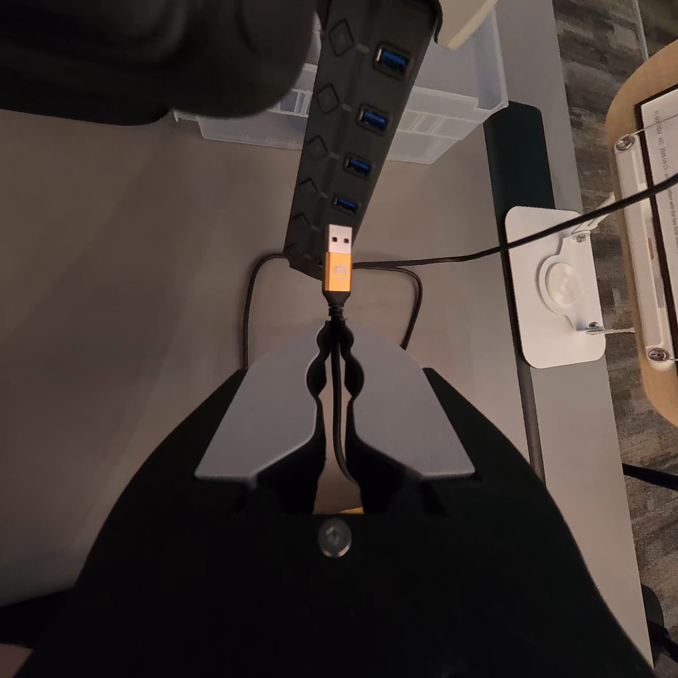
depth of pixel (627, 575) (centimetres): 41
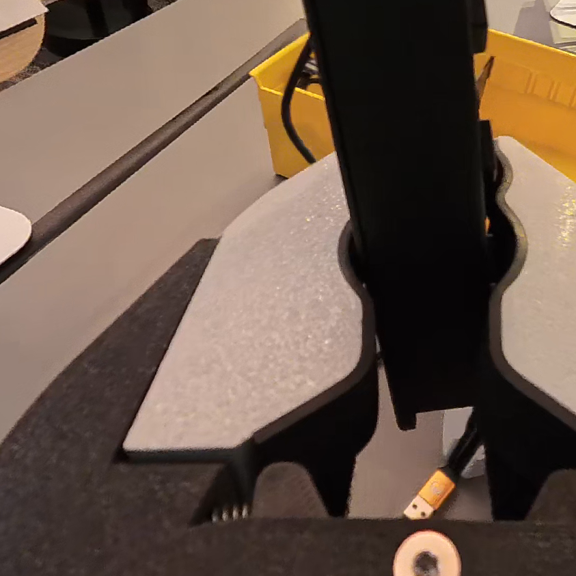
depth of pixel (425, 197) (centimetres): 8
